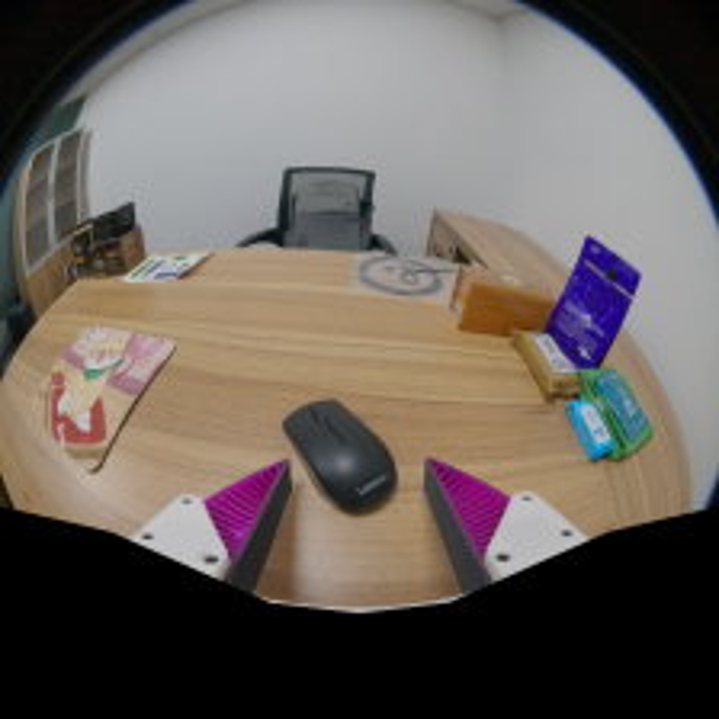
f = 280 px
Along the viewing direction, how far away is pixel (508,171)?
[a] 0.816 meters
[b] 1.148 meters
b
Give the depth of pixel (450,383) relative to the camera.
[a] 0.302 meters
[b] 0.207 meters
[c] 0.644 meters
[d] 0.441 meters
a
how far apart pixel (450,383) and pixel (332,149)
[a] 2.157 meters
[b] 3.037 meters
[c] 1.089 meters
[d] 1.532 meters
d
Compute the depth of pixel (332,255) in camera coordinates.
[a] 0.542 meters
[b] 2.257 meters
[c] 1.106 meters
a
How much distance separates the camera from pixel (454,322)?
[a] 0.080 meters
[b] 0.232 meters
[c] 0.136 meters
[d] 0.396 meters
d
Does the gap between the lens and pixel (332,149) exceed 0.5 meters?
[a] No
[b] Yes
b
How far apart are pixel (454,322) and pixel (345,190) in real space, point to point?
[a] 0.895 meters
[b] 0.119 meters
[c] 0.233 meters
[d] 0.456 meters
a
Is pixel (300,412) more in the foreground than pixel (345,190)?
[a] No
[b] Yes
b
